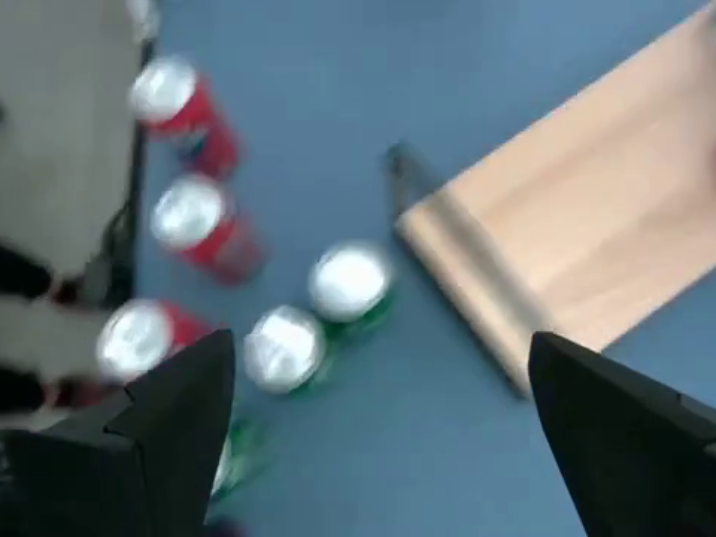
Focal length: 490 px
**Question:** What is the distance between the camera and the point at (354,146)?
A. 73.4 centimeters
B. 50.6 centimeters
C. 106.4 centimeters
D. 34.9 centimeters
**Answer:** B

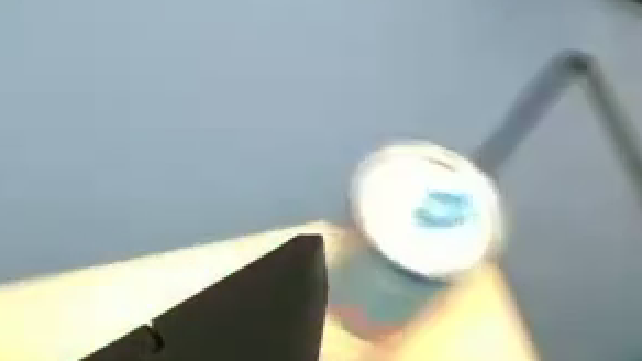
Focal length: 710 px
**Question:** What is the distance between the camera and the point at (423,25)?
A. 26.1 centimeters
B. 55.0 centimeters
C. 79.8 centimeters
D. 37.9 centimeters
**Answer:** B

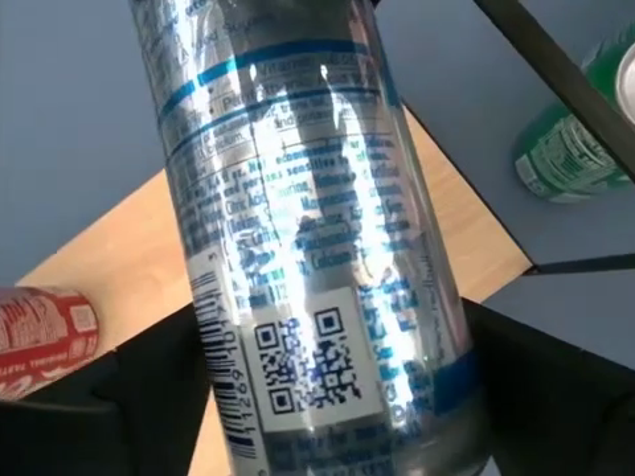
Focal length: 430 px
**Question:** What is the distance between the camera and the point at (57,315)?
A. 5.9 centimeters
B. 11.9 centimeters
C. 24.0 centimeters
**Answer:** C

